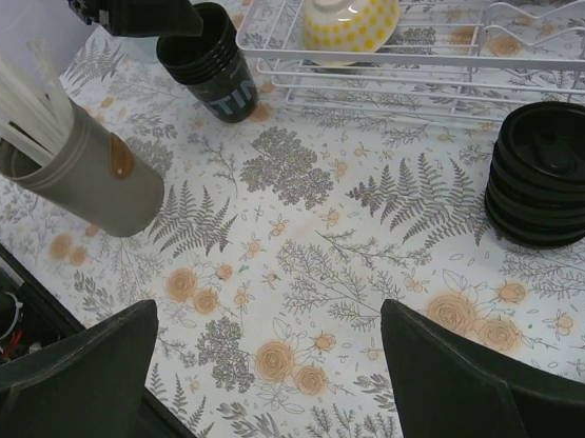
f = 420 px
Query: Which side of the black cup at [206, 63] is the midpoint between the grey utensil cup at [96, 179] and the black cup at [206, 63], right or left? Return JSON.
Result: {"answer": "left"}
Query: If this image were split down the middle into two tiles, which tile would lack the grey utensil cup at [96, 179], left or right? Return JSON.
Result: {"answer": "right"}
